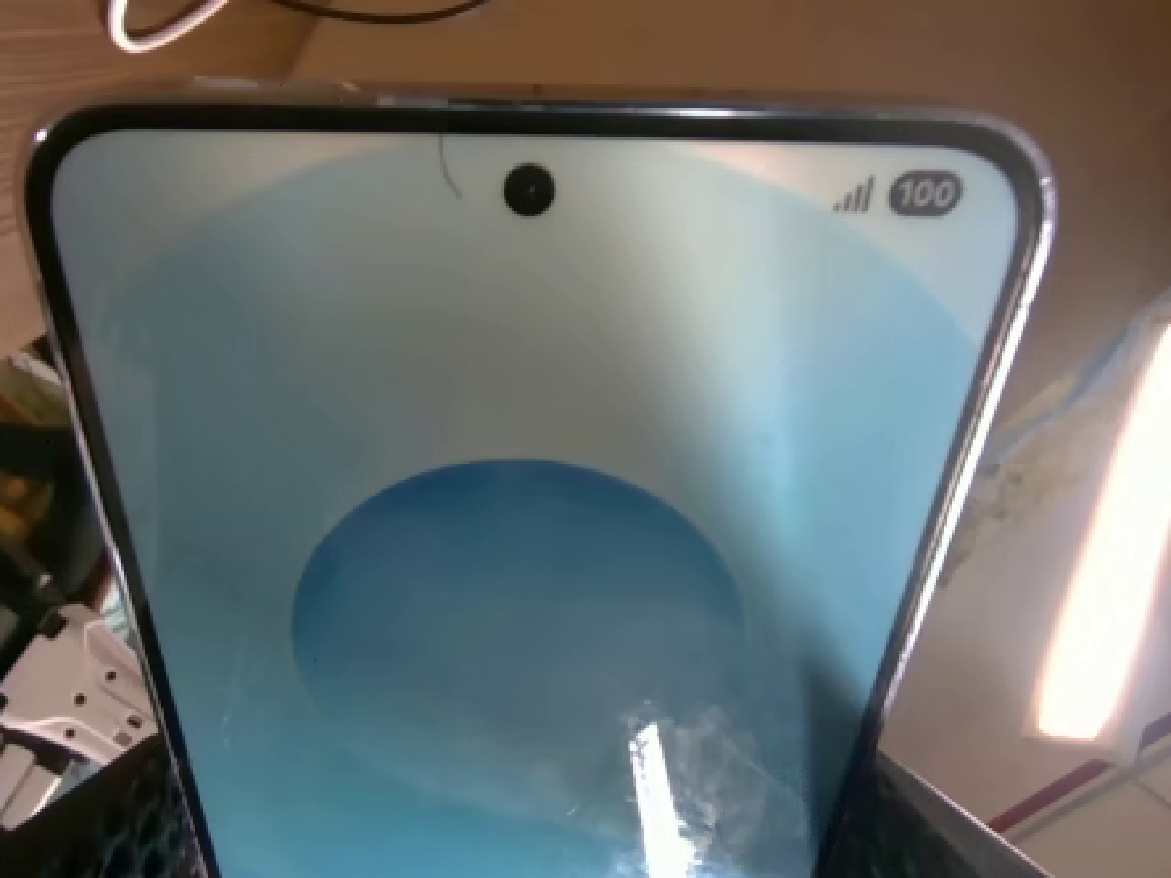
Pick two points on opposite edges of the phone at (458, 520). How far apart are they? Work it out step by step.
Real size ≈ 7.5 cm
Endpoints: (106, 520), (953, 520)
Size in the image = 953 − 106 = 847 px
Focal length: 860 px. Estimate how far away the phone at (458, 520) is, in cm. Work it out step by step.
Depth = focal length × real size ÷ size in the image = 860 × 7.5 ÷ 847 = 7.6 cm
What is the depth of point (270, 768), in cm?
9.2
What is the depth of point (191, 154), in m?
0.063
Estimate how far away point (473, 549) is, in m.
0.079
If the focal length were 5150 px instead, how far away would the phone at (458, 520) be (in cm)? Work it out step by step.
Depth = focal length × real size ÷ size in the image = 5150 × 7.5 ÷ 847 = 45.6 cm
